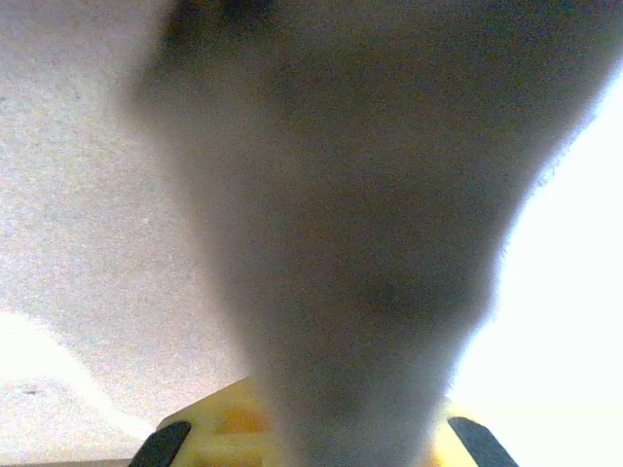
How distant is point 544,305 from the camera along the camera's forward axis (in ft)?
0.52

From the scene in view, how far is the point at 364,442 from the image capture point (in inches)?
2.39

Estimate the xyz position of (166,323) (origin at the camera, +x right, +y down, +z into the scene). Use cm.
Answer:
(-5.7, 3.5, 14.5)

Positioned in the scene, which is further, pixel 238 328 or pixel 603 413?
pixel 603 413

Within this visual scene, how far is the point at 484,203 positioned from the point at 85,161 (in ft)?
0.49

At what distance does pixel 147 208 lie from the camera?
141 mm

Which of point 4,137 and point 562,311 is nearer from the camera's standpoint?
point 4,137

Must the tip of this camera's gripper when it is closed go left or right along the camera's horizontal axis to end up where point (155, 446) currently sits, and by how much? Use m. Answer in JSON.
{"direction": "left", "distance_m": 0.026}

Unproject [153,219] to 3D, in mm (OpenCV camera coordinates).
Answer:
(-60, -5, 142)

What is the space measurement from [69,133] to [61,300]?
0.06m

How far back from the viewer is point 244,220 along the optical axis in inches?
5.23

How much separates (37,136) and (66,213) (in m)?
0.03

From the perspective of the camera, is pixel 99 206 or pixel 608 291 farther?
pixel 608 291

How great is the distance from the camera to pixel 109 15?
134 mm

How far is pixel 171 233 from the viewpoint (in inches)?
5.62

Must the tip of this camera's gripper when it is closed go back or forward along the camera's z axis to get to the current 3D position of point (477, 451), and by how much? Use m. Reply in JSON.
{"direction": "back", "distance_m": 0.039}

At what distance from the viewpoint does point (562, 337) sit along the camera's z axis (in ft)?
0.53

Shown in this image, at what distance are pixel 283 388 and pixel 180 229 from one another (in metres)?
0.09

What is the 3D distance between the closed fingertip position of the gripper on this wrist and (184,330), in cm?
7.4

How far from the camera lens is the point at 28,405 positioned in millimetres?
143

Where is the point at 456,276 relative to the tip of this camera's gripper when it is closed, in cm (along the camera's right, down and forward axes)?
(5.4, -1.9, 5.4)

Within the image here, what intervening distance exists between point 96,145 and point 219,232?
5.6cm

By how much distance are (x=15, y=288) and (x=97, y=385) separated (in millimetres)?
48

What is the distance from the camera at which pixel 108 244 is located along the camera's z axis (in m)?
0.14

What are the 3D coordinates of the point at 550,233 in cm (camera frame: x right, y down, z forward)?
(9.7, 0.0, 15.4)
